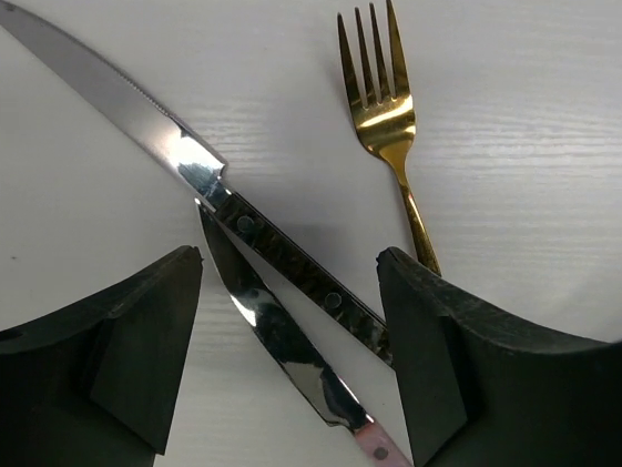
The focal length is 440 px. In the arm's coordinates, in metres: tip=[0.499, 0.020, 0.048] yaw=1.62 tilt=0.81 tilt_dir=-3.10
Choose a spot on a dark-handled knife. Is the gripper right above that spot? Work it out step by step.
Dark-handled knife: at (111, 92)
Where the gripper would land: (291, 243)
Error right in the image: about -0.068 m
Error up in the image: about 0.059 m
Image right, in the arm's axes = (cos(yaw), sin(yaw)) = (cos(1.62), sin(1.62)) = (-0.049, 0.999)
Image up, in the arm's axes = (-sin(yaw), cos(yaw)) = (-0.999, -0.049)
Move = error right * image right + error up * image up = -0.068 * (-0.049, 0.999) + 0.059 * (-0.999, -0.049) = (-0.056, -0.071) m
Target = tip + move = (0.499, 0.020) + (-0.056, -0.071) = (0.443, -0.051) m
Length of the move = sqrt((-0.056)^2 + (-0.071)^2) = 0.090 m
Lined up (within 0.02 m)? 0.090 >= 0.02, so no
